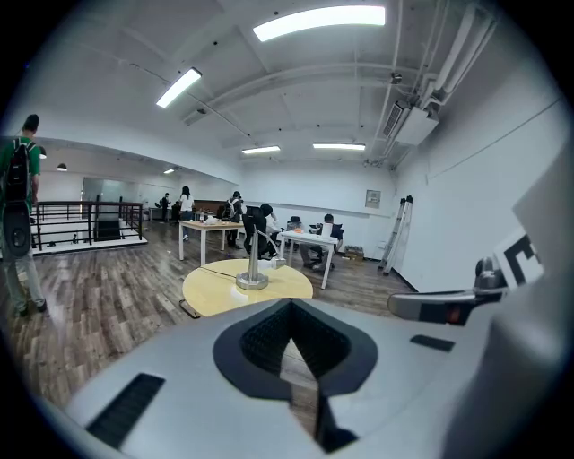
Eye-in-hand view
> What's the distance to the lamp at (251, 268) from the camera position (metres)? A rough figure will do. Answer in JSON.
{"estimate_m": 0.6}
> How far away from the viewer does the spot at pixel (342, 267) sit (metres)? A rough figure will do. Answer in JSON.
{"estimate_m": 3.0}
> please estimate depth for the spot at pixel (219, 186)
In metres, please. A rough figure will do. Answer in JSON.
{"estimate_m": 5.6}
